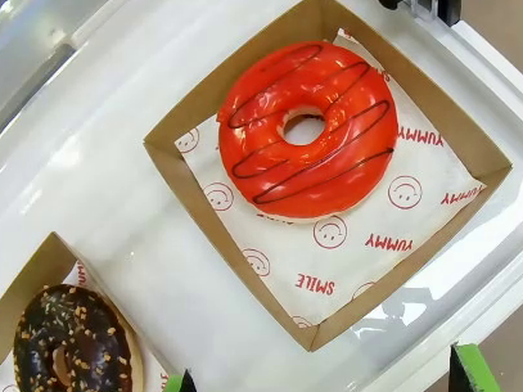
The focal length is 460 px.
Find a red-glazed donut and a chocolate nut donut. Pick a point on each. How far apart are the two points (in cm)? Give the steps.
Red-glazed donut: pixel (323, 178), depth ≈ 21.6 cm
Chocolate nut donut: pixel (76, 359), depth ≈ 21.7 cm
Offset in the image plane ≈ 15.9 cm
Depth offset = 21.7 − 21.6 = 0.1 cm
Total distance = √(offset in the image plane² + depth offset²) = √(15.9² + 0.1²) = 15.9 cm
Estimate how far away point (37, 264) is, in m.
0.242
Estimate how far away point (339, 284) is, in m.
0.239
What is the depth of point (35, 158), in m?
0.286
